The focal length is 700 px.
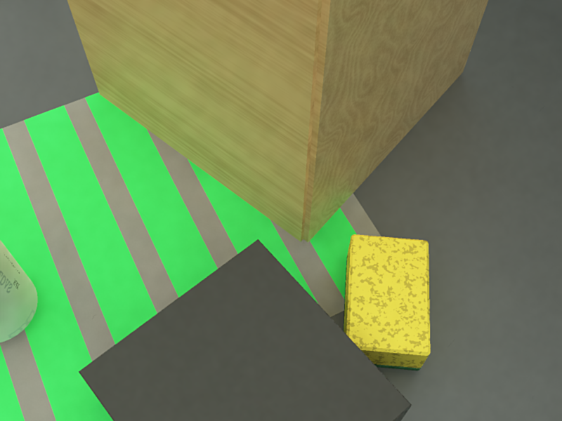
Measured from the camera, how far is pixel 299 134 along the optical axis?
0.461 metres

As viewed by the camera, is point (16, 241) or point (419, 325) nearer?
point (419, 325)

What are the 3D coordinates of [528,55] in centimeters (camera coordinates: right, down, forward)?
(24.7, -15.5, 69.3)

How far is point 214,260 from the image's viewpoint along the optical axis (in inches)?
22.81

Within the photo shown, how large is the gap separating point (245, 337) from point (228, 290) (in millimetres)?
38

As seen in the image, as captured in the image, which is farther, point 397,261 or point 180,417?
point 397,261

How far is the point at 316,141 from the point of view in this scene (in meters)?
0.460

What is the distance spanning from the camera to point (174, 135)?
61.1 centimetres

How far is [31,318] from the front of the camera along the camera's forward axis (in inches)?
21.47

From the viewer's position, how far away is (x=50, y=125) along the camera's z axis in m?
0.646

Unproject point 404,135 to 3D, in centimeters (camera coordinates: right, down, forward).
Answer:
(11.4, -6.9, 64.3)

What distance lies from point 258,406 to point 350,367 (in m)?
0.067

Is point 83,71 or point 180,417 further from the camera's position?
point 83,71

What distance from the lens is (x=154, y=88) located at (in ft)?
1.862

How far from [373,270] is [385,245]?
0.024 meters

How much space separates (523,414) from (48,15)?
22.89 inches

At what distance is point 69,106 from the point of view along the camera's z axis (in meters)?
0.657
